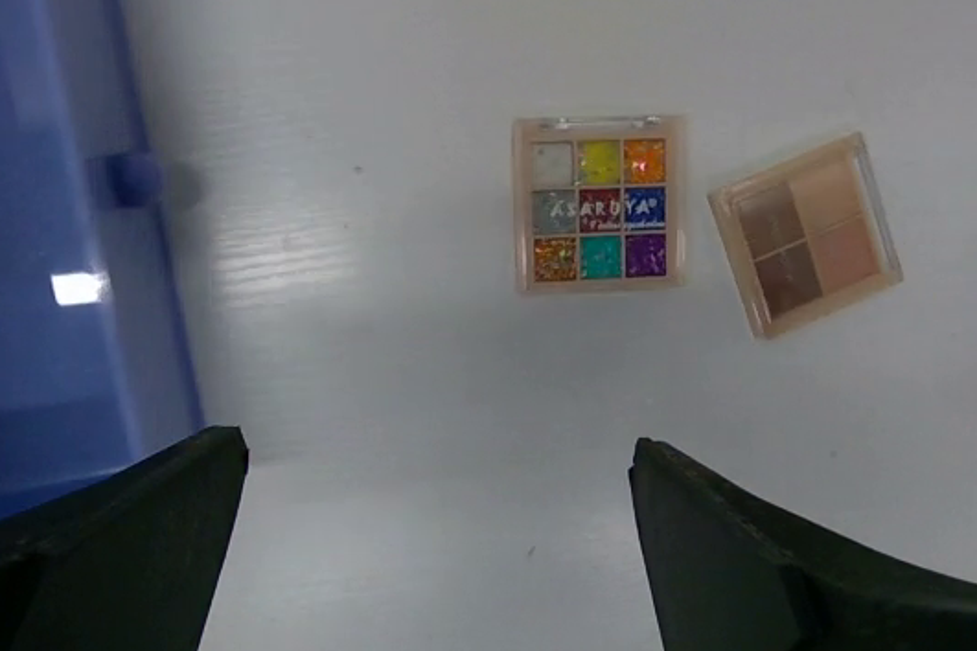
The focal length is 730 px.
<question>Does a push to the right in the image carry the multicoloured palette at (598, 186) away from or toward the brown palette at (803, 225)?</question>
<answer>toward</answer>
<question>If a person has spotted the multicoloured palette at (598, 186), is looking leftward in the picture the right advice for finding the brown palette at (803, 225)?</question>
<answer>no</answer>
